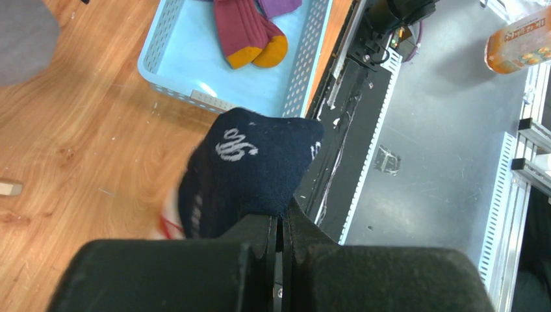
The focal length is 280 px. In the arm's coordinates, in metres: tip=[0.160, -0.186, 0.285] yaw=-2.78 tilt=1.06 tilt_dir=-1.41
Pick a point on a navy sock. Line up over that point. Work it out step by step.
Navy sock: pixel (249, 162)
Going straight down, the gripper lands at: (215, 197)
Offset right in the image ≈ -0.024 m, after correcting for the viewing angle (in raw pixels, the point is right of the landing spot)
Offset up in the image ≈ 0.011 m
Image right, in the arm's axes = (cos(yaw), sin(yaw)) = (cos(-2.78), sin(-2.78)) = (-0.935, -0.354)
Image up, in the arm's axes = (-sin(yaw), cos(yaw)) = (0.354, -0.935)
Move = offset right · image right + offset up · image up = -0.024 · (-0.935, -0.354) + 0.011 · (0.354, -0.935) = (0.026, -0.002) m
Goal = tip + move = (0.160, -0.186) + (0.026, -0.002) = (0.186, -0.188) m
Length of the move = √(0.026² + (-0.002)²) = 0.026 m
Lined up to begin with (within 0.02 m)? 0.026 ≥ 0.02, so no
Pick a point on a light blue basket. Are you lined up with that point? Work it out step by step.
Light blue basket: pixel (175, 59)
Going straight down, the gripper lands at: (215, 197)
Offset right in the image ≈ -0.069 m
Offset up in the image ≈ 0.196 m
Image right, in the arm's axes = (cos(yaw), sin(yaw)) = (cos(-2.78), sin(-2.78)) = (-0.935, -0.354)
Image up, in the arm's axes = (-sin(yaw), cos(yaw)) = (0.354, -0.935)
Move = offset right · image right + offset up · image up = -0.069 · (-0.935, -0.354) + 0.196 · (0.354, -0.935) = (0.134, -0.159) m
Goal = tip + move = (0.160, -0.186) + (0.134, -0.159) = (0.294, -0.345) m
Length of the move = √(0.134² + (-0.159)²) = 0.208 m
Lined up (within 0.02 m)? 0.208 ≥ 0.02, so no
